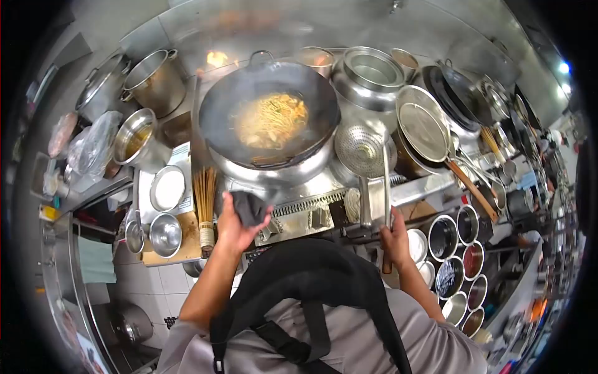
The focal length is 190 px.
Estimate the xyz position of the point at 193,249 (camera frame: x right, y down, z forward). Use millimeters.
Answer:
(-355, 211, 548)

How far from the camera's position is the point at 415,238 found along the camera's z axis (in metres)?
0.542

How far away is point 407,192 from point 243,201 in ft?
1.956

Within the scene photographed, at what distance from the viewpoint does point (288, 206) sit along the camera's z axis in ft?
2.205

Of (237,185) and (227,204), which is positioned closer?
(227,204)

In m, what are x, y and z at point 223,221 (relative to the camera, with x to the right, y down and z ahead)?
(-0.159, 0.072, 0.375)

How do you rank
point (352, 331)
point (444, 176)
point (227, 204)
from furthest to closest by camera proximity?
point (444, 176) > point (227, 204) > point (352, 331)

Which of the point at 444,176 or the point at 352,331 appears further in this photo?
the point at 444,176

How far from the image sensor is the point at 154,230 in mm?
518

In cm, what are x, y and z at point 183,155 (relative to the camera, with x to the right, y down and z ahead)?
(-45.4, -12.5, 64.6)

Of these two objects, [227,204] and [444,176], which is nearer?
[227,204]

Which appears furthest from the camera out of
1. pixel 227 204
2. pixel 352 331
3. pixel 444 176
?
pixel 444 176

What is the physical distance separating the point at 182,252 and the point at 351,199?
59.5cm

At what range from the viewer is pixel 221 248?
1.165ft

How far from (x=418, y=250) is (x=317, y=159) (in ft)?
1.567

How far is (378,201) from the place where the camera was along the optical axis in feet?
1.910

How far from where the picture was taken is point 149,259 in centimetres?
52.2

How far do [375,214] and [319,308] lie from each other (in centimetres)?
44.9

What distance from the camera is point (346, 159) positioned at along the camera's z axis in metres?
0.670

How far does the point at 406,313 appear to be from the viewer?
0.186 m

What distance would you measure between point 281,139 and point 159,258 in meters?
0.622

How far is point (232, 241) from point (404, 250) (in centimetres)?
40.1

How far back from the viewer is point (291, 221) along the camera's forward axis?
0.606 meters
